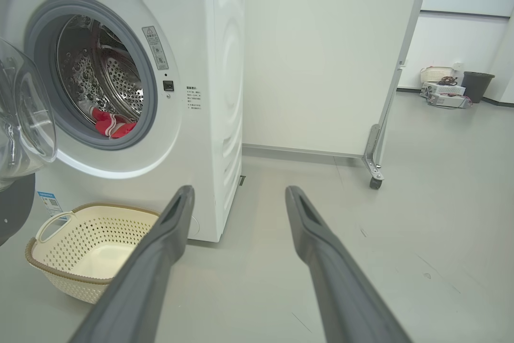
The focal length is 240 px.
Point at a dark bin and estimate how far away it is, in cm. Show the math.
Position in the image: (478, 85)
Edge pixels: (472, 102), (479, 72)
Size in pixels = √((479 − 472)² + (102 − 72)²) = 31 px
Physical size ≈ 28.5 cm
Distance = focal length × physical size ÷ size in pixels = 240 × 28.5 ÷ 31 = 220.6 cm
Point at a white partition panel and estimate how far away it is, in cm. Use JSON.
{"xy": [316, 71], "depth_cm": 94.9}
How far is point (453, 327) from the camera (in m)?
0.54
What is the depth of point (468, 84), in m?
2.26
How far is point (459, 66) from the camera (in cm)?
236.3
